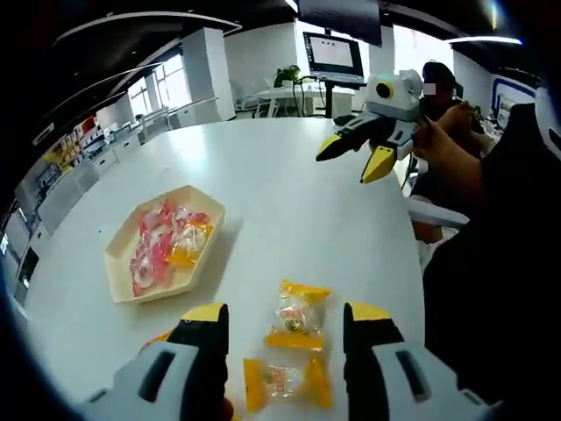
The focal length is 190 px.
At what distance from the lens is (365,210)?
24.9 cm

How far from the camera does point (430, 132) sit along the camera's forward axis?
22.5 centimetres

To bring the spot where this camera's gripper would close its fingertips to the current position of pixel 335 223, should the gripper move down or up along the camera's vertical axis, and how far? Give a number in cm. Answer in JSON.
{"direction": "up", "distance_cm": 3.9}

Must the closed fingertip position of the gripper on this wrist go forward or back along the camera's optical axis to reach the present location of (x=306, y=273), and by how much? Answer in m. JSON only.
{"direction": "forward", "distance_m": 0.063}

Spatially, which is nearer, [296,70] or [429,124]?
[429,124]

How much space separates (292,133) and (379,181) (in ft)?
1.032

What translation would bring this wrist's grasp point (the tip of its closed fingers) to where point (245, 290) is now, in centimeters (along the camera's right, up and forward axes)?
(-3.9, -2.8, 5.3)

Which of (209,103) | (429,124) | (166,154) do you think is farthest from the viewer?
(209,103)

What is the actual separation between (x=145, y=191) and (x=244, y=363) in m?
0.438

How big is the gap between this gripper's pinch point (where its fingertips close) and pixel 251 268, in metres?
0.082

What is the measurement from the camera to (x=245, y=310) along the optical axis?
16.0cm

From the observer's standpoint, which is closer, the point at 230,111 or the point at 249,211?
the point at 249,211

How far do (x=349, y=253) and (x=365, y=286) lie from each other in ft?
0.149

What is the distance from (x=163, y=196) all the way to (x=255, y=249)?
0.197m

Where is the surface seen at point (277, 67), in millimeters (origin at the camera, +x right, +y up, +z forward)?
(-202, 3355, 3264)

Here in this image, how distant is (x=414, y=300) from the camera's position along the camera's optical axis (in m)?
0.144

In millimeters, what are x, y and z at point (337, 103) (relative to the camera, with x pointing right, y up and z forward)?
(695, 1512, 2143)

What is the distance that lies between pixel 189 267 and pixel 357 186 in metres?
0.276

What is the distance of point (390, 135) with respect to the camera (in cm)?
21.0

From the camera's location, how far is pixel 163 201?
10.48 inches

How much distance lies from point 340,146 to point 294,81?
9.186 feet

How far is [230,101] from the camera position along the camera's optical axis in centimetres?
343.4

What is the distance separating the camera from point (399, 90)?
6.61 inches

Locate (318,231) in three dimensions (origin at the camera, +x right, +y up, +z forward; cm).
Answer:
(4.1, -2.1, 22.9)

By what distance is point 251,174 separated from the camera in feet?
1.140

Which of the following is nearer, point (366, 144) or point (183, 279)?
point (183, 279)

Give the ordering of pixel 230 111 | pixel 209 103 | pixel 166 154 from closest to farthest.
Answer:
pixel 166 154 → pixel 209 103 → pixel 230 111
